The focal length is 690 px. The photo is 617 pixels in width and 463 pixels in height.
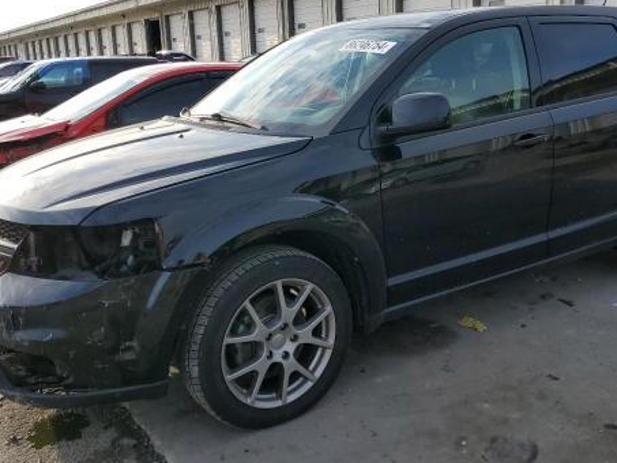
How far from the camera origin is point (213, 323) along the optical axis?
108 inches

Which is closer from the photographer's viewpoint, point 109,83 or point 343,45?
point 343,45

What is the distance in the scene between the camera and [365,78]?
10.7ft

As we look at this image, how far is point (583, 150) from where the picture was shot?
3.80 m

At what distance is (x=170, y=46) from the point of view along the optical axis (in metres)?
31.2

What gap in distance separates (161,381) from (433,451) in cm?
113

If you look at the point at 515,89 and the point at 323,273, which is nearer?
the point at 323,273

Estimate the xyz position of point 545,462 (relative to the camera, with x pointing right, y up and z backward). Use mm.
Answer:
(928, -903, -2669)

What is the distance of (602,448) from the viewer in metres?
2.73

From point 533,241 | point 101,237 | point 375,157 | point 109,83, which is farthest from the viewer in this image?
point 109,83

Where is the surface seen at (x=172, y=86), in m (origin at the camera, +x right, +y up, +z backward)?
(-1.29, 1.38, -6.54)

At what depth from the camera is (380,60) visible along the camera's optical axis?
10.8ft

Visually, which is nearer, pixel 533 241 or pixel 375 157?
pixel 375 157

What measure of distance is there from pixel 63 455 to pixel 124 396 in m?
0.49

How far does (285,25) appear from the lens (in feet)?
71.1

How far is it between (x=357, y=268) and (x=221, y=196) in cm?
75

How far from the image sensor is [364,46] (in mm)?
3495

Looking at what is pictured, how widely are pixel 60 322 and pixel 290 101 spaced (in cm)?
159

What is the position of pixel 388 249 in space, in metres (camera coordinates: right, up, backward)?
(0.38, -0.09, -3.20)

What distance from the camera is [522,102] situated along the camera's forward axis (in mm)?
3604

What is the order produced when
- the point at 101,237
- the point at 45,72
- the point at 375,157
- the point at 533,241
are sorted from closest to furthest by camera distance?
the point at 101,237, the point at 375,157, the point at 533,241, the point at 45,72

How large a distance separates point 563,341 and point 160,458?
7.20 ft

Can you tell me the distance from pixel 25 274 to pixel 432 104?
1823mm
